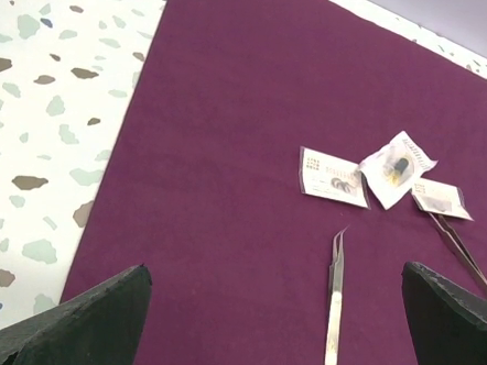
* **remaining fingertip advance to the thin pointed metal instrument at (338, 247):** 12.6 cm
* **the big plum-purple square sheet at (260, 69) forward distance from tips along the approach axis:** 30.1 cm
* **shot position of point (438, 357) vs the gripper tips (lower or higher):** lower
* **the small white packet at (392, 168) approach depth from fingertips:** 22.9 cm
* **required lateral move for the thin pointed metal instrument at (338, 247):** right
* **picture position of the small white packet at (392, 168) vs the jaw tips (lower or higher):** higher
